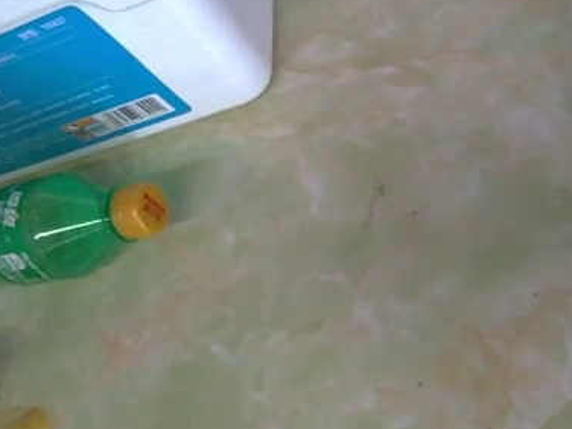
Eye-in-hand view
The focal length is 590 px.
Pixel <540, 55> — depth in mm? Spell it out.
Two hundred ninety-two millimetres.
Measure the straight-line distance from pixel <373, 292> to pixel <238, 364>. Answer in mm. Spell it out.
Seventy-seven millimetres.
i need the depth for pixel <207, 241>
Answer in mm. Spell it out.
Three hundred forty-three millimetres.
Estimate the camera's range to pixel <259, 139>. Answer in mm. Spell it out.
Three hundred fifty-seven millimetres.
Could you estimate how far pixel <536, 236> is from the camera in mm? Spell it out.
Two hundred fifty-five millimetres.
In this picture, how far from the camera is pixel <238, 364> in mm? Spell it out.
Three hundred millimetres.
